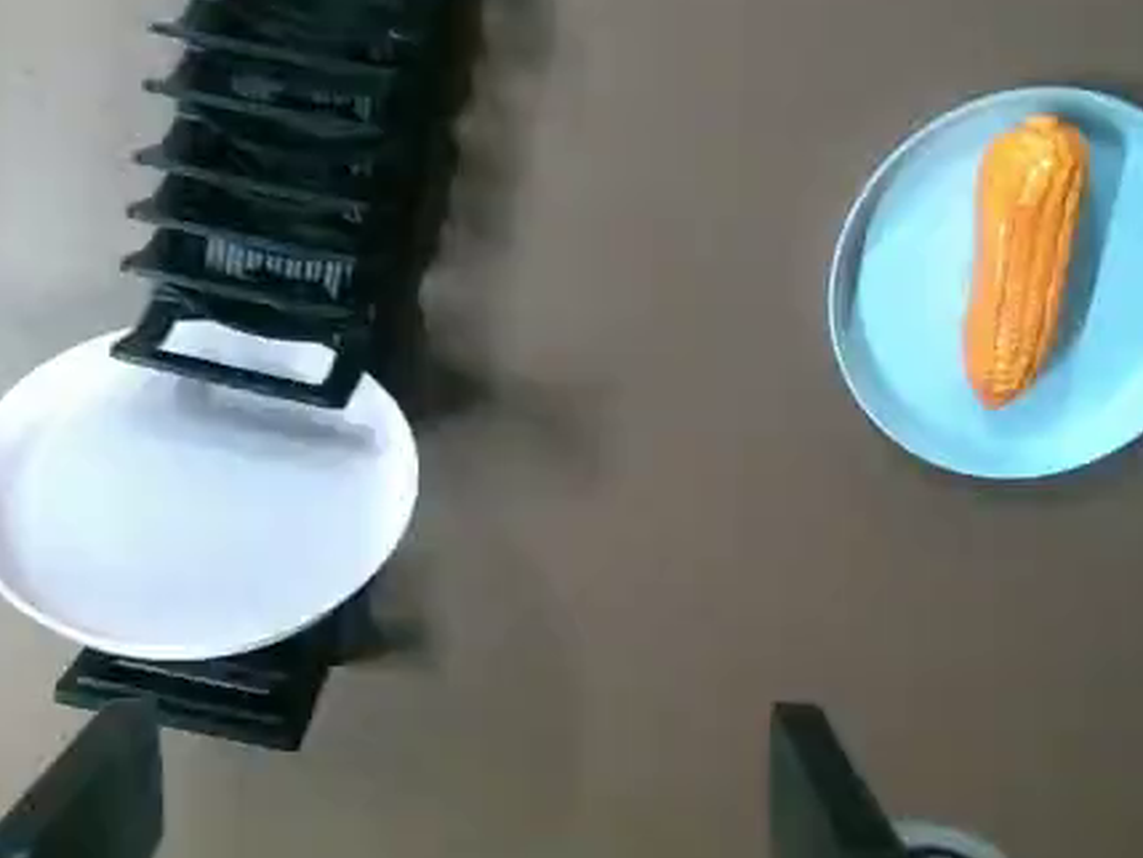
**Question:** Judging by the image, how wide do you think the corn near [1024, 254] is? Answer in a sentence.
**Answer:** The corn near [1024, 254] has a width of 4.2 centimetres.

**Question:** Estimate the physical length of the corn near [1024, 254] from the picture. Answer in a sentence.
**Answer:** At full length, the corn near [1024, 254] measures close to 13.5 centimetres.

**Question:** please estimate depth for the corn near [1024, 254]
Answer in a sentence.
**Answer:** The camera sees the corn near [1024, 254] at a depth of 45.3 centimetres.

